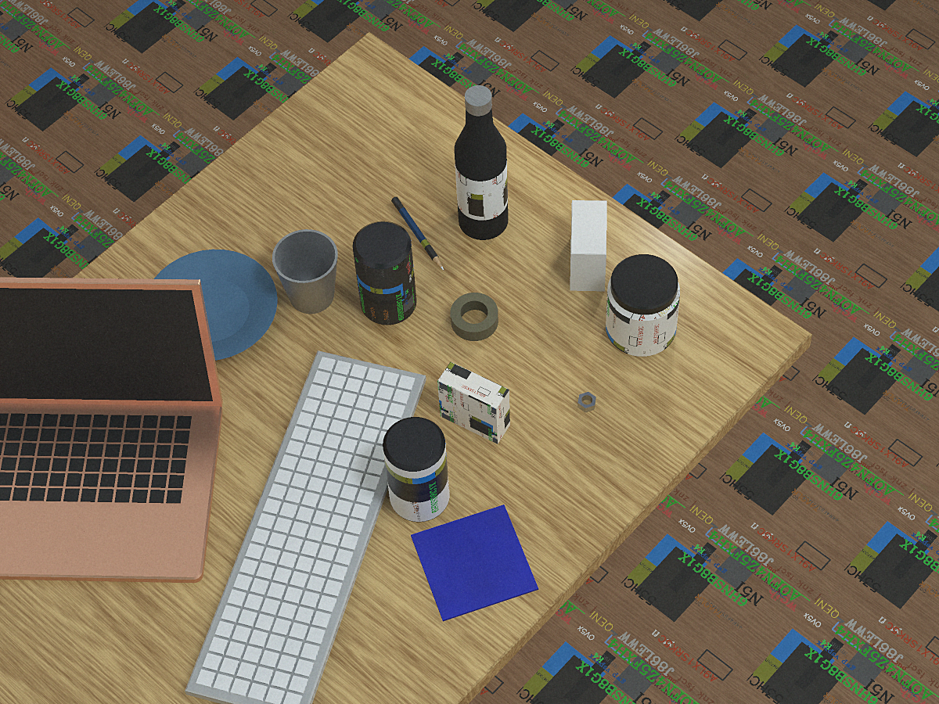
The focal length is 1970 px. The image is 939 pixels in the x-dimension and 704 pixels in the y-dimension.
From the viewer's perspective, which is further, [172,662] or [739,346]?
[739,346]

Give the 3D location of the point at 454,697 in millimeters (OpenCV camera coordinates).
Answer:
(-16, 358, 2045)

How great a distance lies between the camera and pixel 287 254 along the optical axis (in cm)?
228.8

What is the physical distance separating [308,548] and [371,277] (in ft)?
1.036

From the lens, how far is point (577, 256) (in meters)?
2.256

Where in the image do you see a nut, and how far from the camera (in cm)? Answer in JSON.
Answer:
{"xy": [584, 397], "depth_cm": 223.0}

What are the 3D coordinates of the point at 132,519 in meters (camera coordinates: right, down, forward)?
(-0.368, 0.183, 2.156)

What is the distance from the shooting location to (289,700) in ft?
6.663

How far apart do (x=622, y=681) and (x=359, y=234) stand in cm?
98.6

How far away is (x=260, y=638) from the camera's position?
206.9 centimetres

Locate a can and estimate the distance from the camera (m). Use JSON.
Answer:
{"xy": [385, 272], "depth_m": 2.203}

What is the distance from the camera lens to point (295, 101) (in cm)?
248.3

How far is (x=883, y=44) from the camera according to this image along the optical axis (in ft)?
11.635

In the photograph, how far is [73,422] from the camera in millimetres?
2225

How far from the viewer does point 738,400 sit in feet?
7.307

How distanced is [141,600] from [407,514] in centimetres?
30.0

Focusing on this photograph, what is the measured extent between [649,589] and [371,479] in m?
0.925

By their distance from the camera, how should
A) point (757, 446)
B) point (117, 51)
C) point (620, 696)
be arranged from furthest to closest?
point (117, 51), point (757, 446), point (620, 696)

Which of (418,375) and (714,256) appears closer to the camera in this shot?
(418,375)
